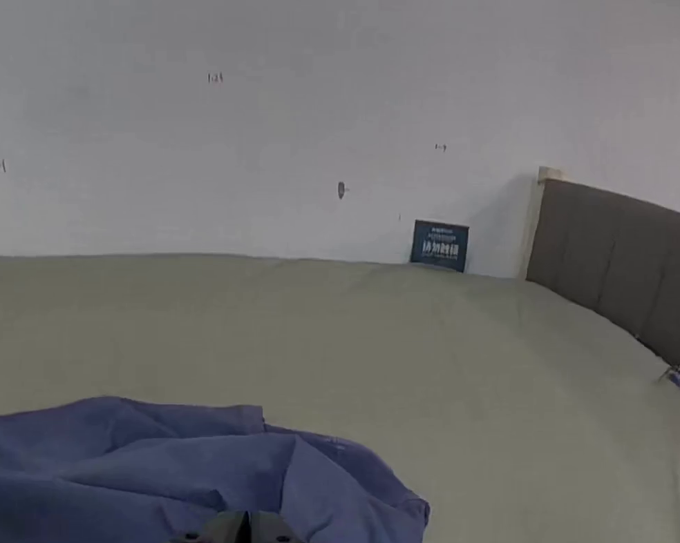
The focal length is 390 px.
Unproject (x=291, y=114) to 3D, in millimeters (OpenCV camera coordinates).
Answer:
(-106, -404, 964)

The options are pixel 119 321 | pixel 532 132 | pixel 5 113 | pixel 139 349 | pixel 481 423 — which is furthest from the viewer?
pixel 532 132

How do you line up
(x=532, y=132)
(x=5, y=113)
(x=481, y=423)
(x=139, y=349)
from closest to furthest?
(x=481, y=423)
(x=139, y=349)
(x=5, y=113)
(x=532, y=132)

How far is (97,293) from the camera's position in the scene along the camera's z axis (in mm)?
611

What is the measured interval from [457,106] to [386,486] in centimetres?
104.1

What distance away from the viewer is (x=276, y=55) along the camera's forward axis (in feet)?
2.997

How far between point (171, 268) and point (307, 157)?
0.452 m

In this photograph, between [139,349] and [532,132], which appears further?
[532,132]

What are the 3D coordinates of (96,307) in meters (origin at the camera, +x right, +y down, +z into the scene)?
(-0.391, 0.048, 0.549)

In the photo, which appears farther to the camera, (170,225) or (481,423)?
(170,225)

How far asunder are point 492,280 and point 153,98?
998mm

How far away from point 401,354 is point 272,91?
74.3 cm

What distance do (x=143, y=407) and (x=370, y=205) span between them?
86.5cm

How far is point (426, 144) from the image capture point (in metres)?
1.056

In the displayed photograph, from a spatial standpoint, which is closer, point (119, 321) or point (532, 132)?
point (119, 321)

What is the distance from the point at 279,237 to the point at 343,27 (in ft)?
1.953

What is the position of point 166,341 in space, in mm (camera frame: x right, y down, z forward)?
(-226, 89, 474)

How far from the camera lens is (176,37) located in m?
0.842

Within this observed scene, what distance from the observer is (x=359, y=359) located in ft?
1.644

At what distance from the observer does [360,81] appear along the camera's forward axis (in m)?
0.975

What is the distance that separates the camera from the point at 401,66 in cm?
98.4

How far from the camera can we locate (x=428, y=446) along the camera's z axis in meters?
0.349

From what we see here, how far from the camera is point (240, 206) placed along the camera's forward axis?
3.278 feet
